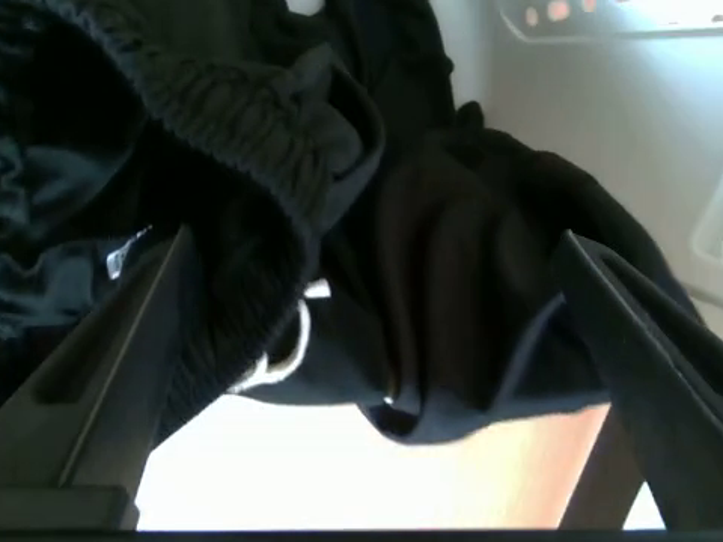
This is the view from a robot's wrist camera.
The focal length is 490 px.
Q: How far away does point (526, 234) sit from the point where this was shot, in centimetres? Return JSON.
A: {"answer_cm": 29.0}
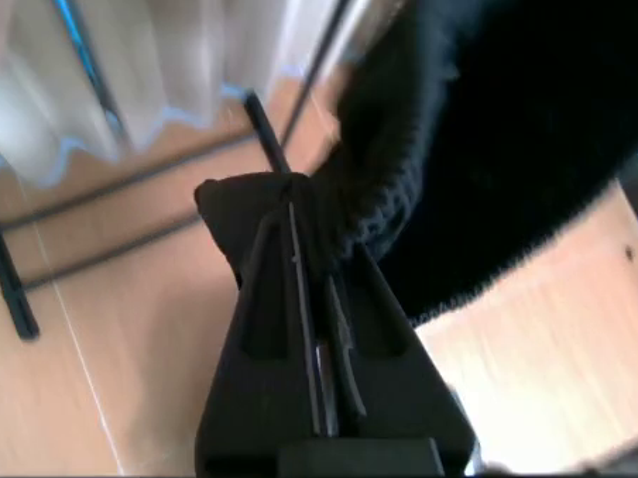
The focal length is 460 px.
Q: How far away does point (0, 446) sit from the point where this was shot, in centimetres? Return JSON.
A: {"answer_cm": 99.2}
